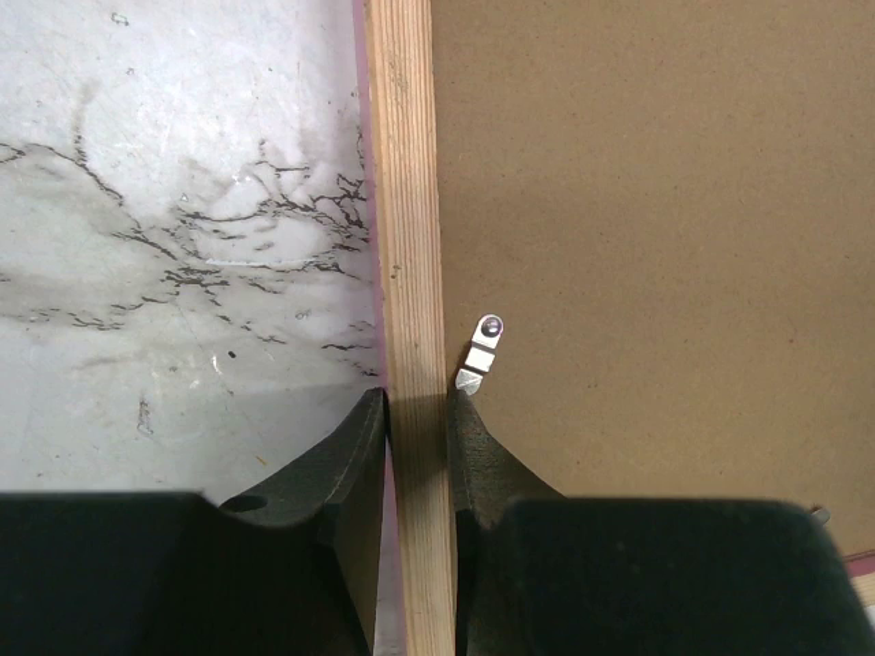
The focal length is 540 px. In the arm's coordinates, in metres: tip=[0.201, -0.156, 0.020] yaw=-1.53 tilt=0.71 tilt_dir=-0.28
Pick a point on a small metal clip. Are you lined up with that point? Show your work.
Small metal clip: at (490, 327)
Spot straight below the gripper: (417, 402)
Offset right in the image ≈ 0.022 m
Offset up in the image ≈ 0.020 m
Image right, in the arm's axes = (cos(yaw), sin(yaw)) = (cos(-1.53), sin(-1.53)) = (0.041, -0.999)
Image up, in the arm's axes = (-sin(yaw), cos(yaw)) = (0.999, 0.041)
Move = offset right * image right + offset up * image up = 0.022 * (0.041, -0.999) + 0.020 * (0.999, 0.041) = (0.021, -0.021) m
New position = tip + move = (0.201, -0.156) + (0.021, -0.021) = (0.222, -0.177) m
Distance to move = sqrt(0.021^2 + (-0.021)^2) = 0.030 m
Lined up (within 0.02 m)? 0.030 >= 0.02, so no
